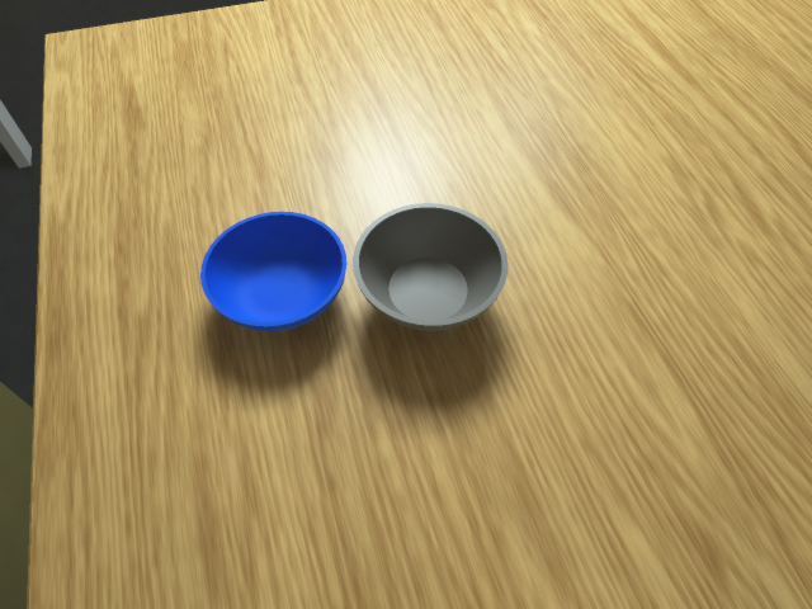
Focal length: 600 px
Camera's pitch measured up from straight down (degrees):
34
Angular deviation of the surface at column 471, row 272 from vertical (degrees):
42
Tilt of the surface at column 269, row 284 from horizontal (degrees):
0
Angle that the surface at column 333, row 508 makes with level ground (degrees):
0
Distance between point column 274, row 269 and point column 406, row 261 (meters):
0.10
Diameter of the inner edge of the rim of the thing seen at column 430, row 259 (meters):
0.09
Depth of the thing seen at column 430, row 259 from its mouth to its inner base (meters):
0.03
